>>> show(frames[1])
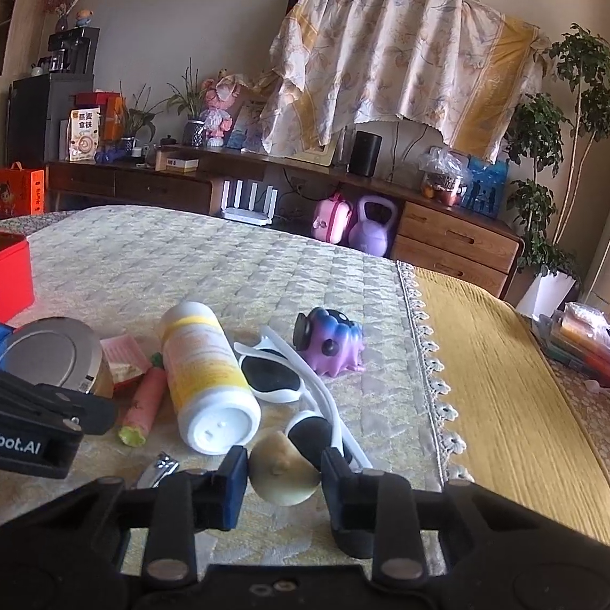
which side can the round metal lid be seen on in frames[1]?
Left.
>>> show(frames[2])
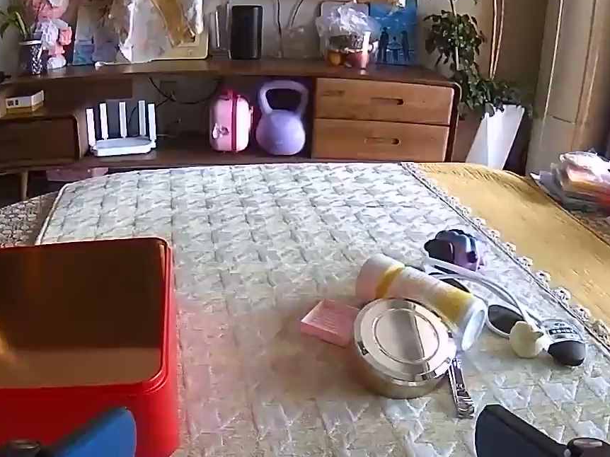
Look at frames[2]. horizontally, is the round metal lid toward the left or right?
Right.
